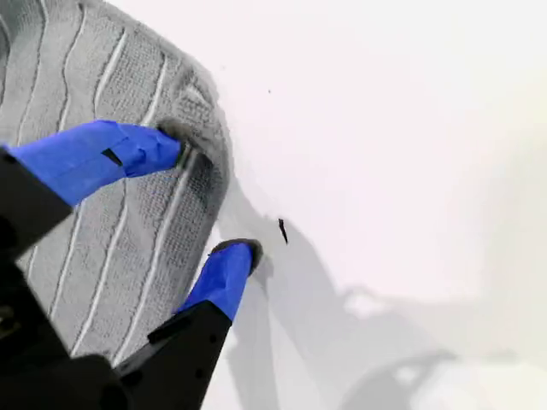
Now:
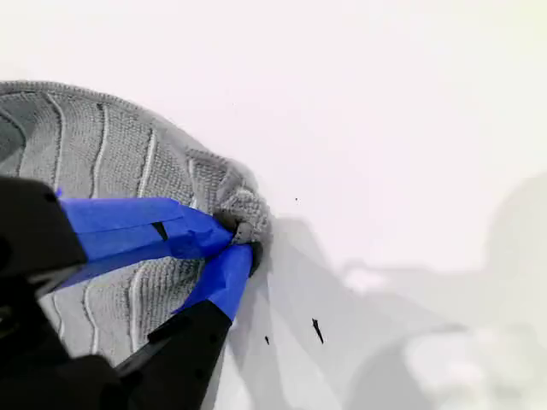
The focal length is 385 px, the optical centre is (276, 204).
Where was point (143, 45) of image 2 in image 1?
out of view
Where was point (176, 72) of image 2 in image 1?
out of view
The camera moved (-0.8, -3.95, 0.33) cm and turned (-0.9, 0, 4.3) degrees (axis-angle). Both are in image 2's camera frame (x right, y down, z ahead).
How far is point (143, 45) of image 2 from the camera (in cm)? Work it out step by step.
In image 1: out of view, so can't triangulate
Depth by eye ≈ 14.4 cm
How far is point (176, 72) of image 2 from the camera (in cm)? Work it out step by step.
In image 1: out of view, so can't triangulate
Depth by eye ≈ 13.8 cm
